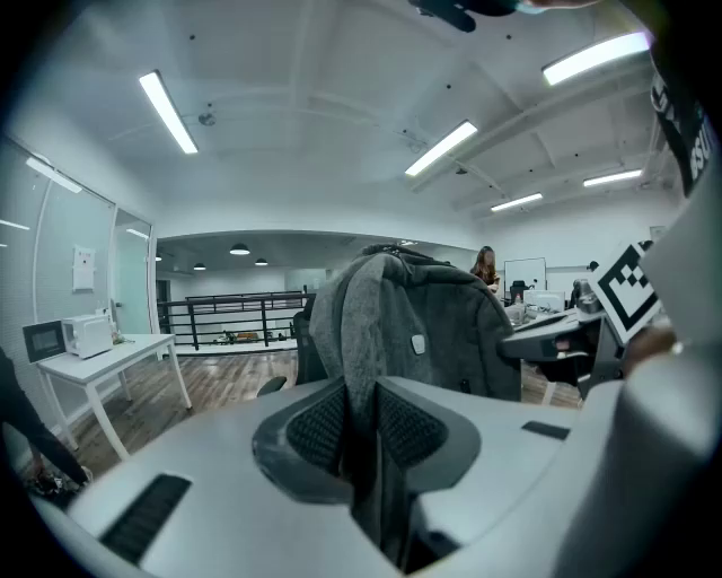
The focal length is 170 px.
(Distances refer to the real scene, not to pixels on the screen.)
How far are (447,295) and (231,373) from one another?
3017 mm

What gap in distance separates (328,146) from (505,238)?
5.859m

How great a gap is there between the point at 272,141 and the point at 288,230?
6.137 ft

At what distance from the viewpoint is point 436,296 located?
0.198 metres

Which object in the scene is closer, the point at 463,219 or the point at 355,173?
the point at 355,173

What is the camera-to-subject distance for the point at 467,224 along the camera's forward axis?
4.967m

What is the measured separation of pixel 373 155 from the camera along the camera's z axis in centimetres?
306.5

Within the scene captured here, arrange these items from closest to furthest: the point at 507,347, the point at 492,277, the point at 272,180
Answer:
the point at 507,347
the point at 492,277
the point at 272,180

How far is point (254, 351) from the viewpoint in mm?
2857

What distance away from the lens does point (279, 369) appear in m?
2.341

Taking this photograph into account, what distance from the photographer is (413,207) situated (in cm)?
412.4

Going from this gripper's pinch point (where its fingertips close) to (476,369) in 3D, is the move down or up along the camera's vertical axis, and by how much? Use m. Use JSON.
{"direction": "down", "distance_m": 0.043}

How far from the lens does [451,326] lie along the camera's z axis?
0.191 meters

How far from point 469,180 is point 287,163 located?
14.484 ft

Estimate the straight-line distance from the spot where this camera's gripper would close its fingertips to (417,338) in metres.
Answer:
0.089

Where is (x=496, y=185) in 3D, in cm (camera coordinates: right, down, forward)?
(339.5, -264.6, 318.4)

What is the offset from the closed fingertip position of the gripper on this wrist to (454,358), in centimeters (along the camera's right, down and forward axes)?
(10.5, 2.9, 7.5)

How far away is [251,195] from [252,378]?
3.266m

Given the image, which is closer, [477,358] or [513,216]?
[477,358]

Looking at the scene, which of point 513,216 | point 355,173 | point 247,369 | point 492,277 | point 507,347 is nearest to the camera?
point 507,347

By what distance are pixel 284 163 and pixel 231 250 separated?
281.2 centimetres

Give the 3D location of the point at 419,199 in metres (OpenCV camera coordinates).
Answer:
(1.575, -2.512, 4.187)

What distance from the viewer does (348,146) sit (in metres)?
2.827

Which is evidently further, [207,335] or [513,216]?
[513,216]

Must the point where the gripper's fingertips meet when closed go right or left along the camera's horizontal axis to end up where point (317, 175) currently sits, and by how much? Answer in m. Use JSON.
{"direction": "left", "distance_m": 0.950}

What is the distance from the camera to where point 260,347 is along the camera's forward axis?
3014mm

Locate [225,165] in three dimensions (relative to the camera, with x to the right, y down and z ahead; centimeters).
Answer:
(-279.7, -258.5, 244.6)
